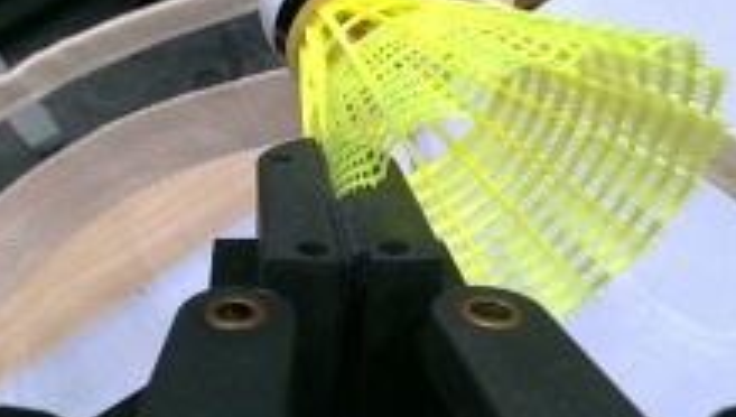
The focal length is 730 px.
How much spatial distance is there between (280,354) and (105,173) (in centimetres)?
16.1

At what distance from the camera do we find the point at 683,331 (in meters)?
0.332

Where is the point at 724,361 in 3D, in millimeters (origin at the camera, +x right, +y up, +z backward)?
(146, -63, -322)

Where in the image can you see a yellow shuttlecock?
(502, 126)

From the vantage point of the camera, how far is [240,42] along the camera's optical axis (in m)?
0.197

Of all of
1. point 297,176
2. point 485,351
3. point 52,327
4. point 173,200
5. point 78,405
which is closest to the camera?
point 485,351

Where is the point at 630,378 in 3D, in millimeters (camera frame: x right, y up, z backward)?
(107, -70, -318)

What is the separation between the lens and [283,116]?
0.708 feet

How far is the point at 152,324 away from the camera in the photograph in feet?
1.138

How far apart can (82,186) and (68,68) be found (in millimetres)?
46

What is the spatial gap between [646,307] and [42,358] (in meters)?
0.282

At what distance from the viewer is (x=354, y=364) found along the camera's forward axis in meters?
0.088

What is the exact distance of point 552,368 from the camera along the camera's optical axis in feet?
0.229

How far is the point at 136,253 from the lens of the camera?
0.376 metres

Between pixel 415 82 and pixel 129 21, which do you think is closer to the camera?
pixel 415 82

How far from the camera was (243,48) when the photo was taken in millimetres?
202

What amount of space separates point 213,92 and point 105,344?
18.7cm

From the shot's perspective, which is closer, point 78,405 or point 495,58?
point 495,58
